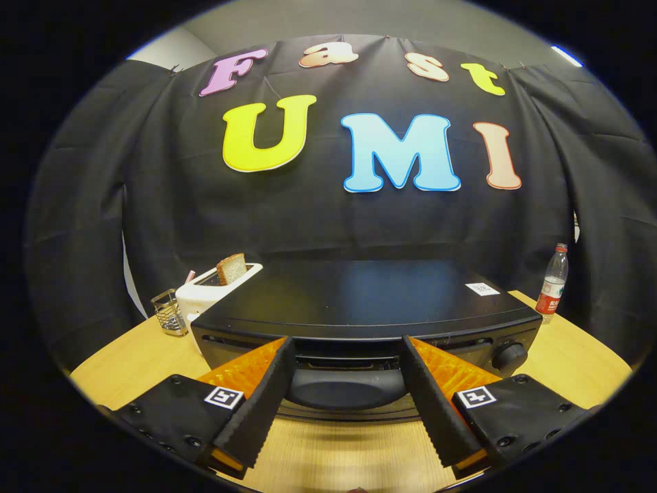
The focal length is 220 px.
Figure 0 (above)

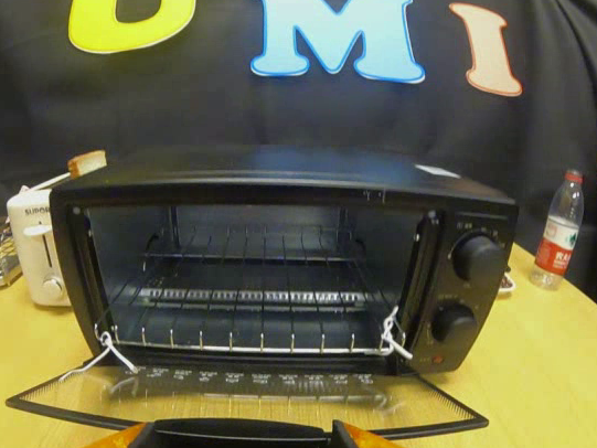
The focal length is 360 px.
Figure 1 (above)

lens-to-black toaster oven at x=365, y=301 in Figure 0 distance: 196 millimeters.
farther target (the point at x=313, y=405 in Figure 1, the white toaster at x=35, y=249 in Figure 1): The white toaster at x=35, y=249 in Figure 1.
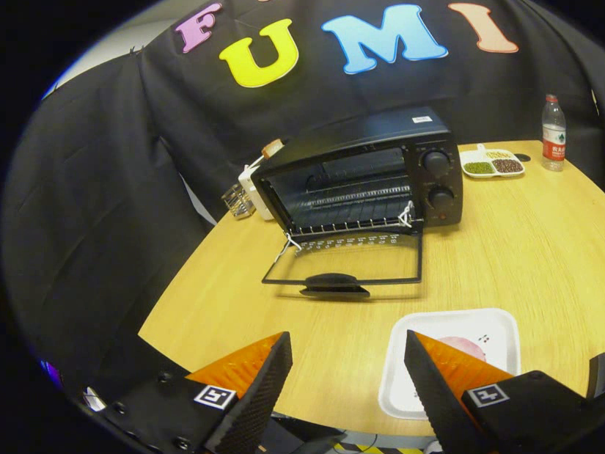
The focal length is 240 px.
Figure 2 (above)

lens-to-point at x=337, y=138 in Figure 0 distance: 589 millimeters.
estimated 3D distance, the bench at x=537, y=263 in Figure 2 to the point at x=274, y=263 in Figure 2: 459 millimeters.
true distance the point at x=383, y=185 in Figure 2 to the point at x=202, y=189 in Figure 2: 932 millimeters.
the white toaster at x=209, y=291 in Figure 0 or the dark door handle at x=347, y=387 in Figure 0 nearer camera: The dark door handle.
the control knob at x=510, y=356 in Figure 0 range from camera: 115 millimeters.
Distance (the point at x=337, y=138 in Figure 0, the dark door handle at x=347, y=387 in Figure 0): 665 millimeters.
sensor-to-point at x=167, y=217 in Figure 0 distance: 644 millimeters.
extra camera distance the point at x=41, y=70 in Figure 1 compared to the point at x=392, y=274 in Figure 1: 272 millimeters.
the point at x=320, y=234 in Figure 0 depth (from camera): 621 millimeters.
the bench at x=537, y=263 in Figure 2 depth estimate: 210 millimeters.
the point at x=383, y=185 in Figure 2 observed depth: 465 millimeters.
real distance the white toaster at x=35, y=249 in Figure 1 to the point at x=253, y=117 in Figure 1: 475 millimeters.
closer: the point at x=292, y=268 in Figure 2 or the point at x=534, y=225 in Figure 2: The point at x=534, y=225 in Figure 2.
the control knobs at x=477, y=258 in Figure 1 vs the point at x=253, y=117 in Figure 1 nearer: The control knobs at x=477, y=258 in Figure 1.
